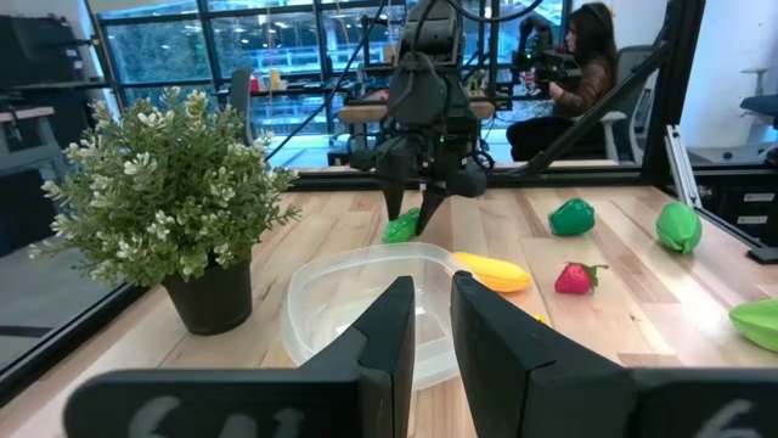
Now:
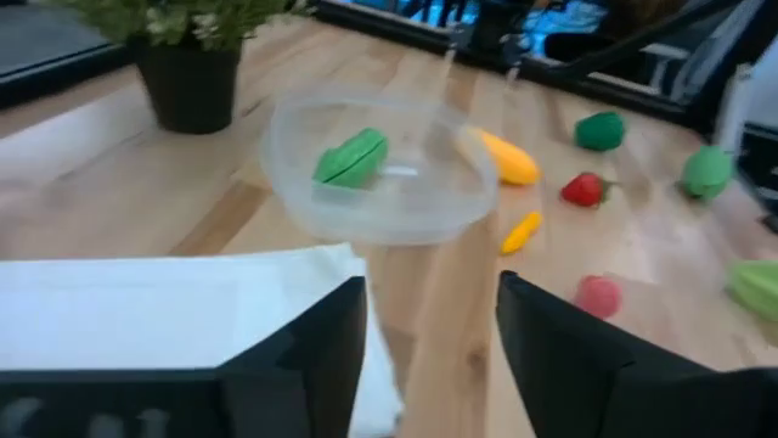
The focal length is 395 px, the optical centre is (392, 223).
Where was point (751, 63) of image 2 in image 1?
[675, 123]
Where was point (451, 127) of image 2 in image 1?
[439, 260]
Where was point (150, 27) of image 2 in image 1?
[183, 271]
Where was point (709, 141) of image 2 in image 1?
[672, 192]
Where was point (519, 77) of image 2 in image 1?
[488, 187]
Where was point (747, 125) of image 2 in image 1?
[695, 169]
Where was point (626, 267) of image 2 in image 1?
[638, 342]
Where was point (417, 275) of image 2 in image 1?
[448, 412]
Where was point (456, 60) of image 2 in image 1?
[427, 193]
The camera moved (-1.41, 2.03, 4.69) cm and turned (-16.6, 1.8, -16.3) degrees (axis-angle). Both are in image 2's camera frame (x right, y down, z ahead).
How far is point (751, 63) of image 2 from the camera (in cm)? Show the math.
In image 1: (675, 123)
Lens distortion: small
With the camera's turn undone = (675, 123) rotated by (16.6, -1.8, 16.3) degrees = (715, 87)
Disparity in x = 715 - 751 = -36 px
Pixels from centre = 715 - 392 = 323 px
Depth = (focal length * move right - pixels from centre * move ahead) / disparity = (395 * (-1.41) - 323 * 4.69) / (-36) = (-556.95 - 1514.87) / (-36) = -2071.82 / (-36) = 57.6 cm
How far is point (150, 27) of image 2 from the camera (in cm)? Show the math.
In image 1: (183, 271)
Lens distortion: small
With the camera's turn undone = (183, 271) rotated by (16.6, -1.8, 16.3) degrees = (172, 91)
Disparity in y = 91 - 27 = 64 px
Pixels from centre = 91 - 223 = -132 px
Depth = (focal length * move down - pixels from centre * move ahead) / disparity = (395 * 2.03 - (-132) * 4.69) / 64 = (801.85 - (-619.08)) / 64 = 1420.93 / 64 = 22.2 cm
